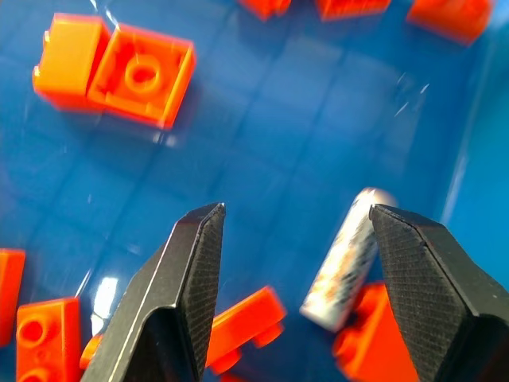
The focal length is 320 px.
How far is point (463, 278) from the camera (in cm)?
6.3
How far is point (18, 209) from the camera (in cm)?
13.4
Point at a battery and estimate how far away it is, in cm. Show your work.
Pixel: (328, 304)
Edge pixels: (330, 247), (369, 267)
Span in pixels = √((369 - 330)² + (267 - 247)²) = 44 px
True span ≈ 1.7 cm
Depth = focal length · true span / span in pixels = 320 · 1.7 / 44 = 12.4 cm
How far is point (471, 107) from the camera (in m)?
0.151
